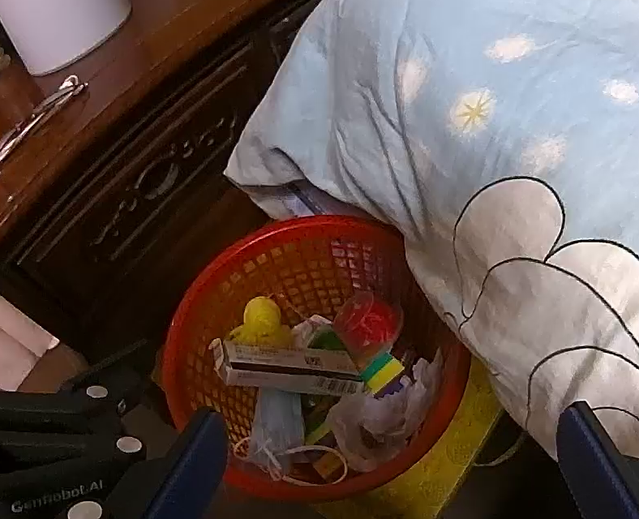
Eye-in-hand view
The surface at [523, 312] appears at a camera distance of 16.5 cm.
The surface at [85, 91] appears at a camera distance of 42.0 cm.
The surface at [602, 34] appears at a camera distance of 17.1 cm.
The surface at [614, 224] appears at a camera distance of 13.4 cm.
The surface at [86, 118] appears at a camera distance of 39.2 cm.
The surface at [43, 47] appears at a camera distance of 44.4 cm.
